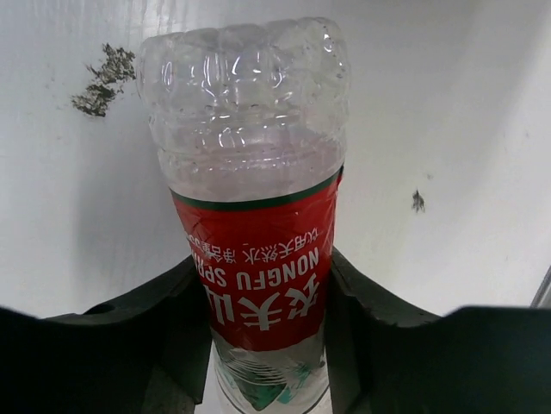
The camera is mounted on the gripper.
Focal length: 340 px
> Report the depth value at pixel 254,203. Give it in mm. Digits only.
88
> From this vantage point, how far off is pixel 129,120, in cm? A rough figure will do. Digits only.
13
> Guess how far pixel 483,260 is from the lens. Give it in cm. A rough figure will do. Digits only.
23
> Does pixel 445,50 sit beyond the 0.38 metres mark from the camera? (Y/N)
N.
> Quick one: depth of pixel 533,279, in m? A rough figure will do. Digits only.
0.25
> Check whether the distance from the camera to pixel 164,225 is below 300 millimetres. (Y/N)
Y.
